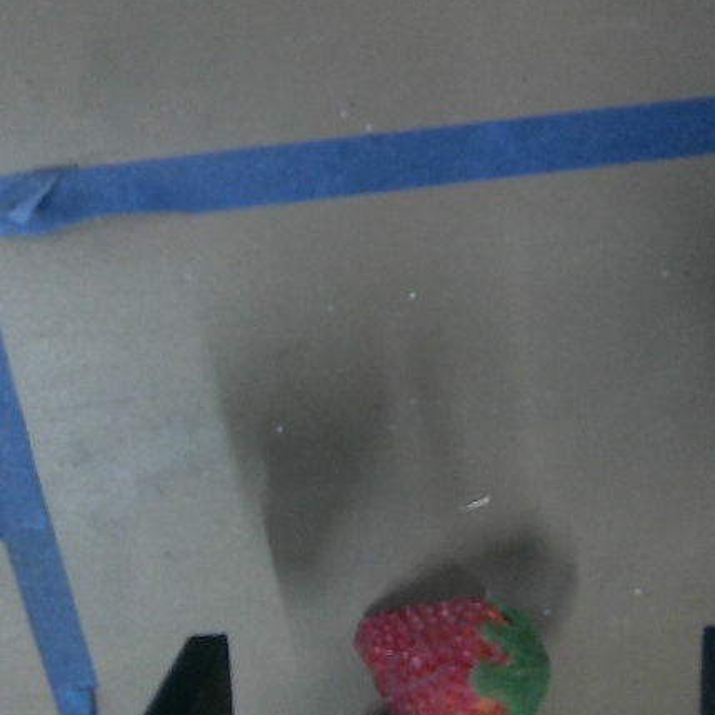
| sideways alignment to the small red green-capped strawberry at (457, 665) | left: 0.2 centimeters |
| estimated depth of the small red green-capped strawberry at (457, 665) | 14.3 centimeters |
